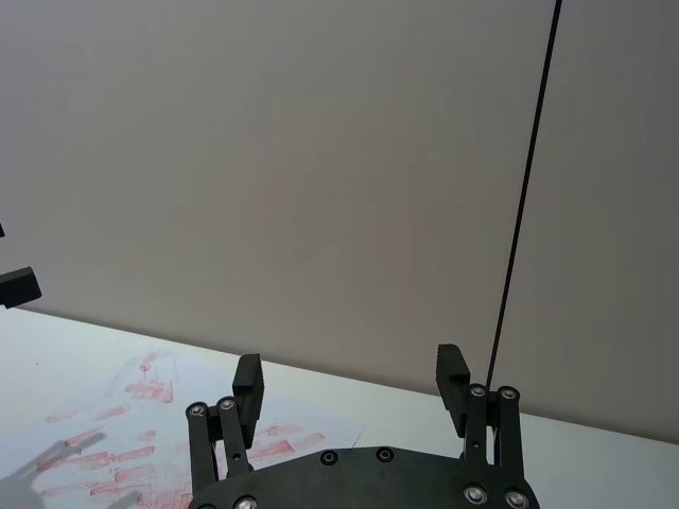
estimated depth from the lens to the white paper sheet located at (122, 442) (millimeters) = 391
